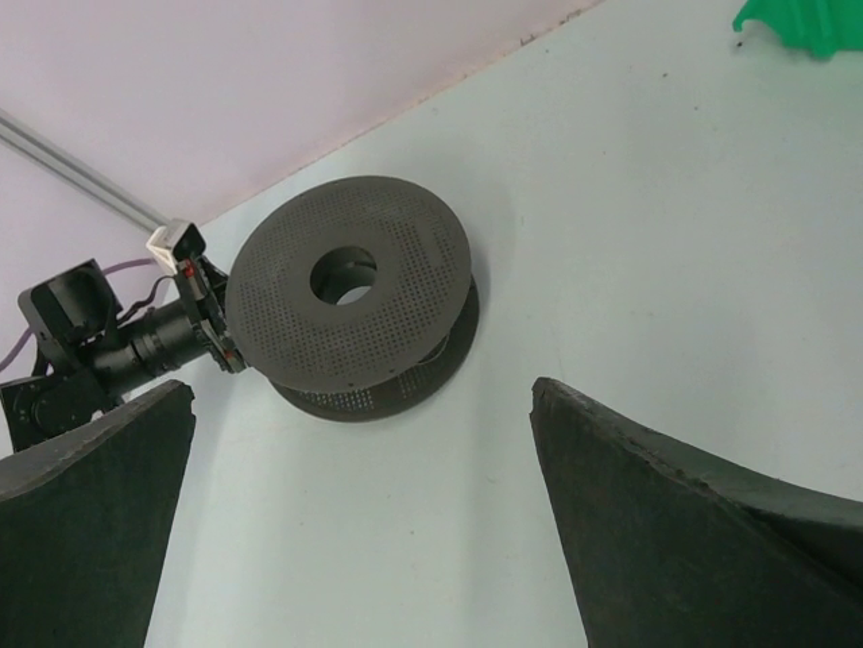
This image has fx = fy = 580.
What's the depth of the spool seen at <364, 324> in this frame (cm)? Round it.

43 cm

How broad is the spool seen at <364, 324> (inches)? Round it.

8 in

